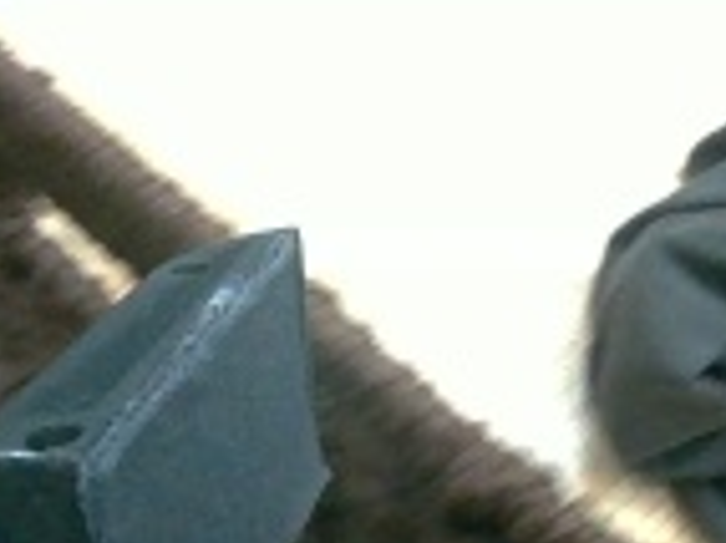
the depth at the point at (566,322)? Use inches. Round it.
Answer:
13
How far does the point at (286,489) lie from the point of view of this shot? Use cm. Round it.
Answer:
10
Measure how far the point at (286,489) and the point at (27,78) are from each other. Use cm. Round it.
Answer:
12
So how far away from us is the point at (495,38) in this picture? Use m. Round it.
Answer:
0.42
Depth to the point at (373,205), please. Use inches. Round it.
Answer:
14
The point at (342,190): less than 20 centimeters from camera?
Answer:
no
